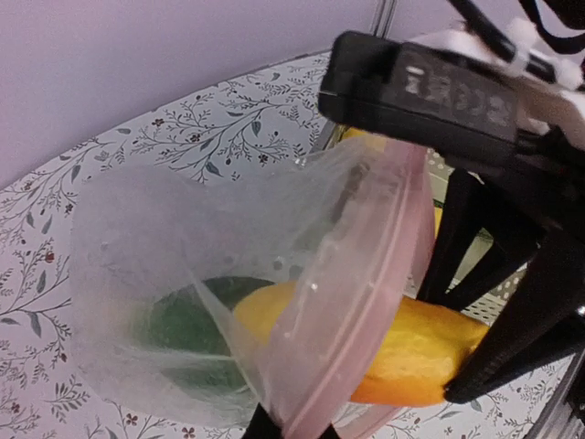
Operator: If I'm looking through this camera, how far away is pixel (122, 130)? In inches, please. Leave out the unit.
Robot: 16.8
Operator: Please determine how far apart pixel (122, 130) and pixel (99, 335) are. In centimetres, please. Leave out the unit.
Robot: 30.6
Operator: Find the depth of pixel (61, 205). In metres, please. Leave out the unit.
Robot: 0.357
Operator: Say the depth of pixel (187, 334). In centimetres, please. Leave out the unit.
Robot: 29.9
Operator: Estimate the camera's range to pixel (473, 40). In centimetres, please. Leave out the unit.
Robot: 5.5
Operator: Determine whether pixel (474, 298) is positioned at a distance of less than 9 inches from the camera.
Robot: Yes
